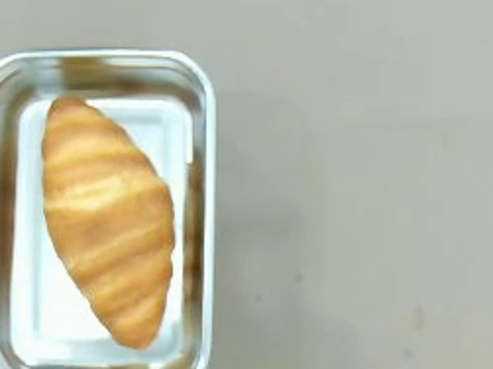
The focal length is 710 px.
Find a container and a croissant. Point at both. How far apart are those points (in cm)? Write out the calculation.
Container: at (38, 344), depth ~ 41.6 cm
Croissant: at (107, 201), depth ~ 36.5 cm
Gap across the image ~ 9.2 cm
Depth gap = 41.6 - 36.5 = 5.1 cm
Distance = sqrt(gap across the image**2 + depth gap**2) = sqrt(9.2**2 + 5.1**2) = 10.5 cm
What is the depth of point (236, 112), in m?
0.417
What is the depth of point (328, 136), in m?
0.416
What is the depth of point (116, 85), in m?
0.398
